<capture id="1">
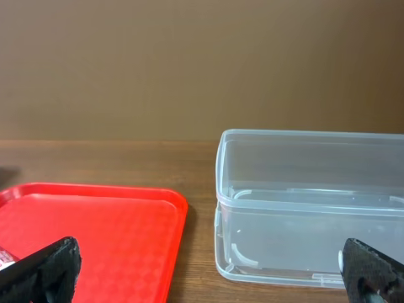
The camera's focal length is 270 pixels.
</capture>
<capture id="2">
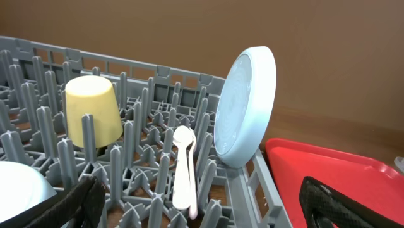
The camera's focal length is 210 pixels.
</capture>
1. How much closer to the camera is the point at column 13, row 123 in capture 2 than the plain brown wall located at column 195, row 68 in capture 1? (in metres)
0.229 meters
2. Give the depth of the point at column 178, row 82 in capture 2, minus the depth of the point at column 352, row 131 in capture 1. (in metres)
-0.176 meters
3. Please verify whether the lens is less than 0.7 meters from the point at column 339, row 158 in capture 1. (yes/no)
yes
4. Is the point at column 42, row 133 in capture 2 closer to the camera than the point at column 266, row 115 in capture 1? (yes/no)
yes
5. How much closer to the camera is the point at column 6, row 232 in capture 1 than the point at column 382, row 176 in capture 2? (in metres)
0.066 meters
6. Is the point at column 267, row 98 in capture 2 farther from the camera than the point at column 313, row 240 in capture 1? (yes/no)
no
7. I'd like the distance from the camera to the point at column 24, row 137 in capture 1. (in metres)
around 0.660 meters
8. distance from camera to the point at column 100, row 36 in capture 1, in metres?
around 0.541 meters
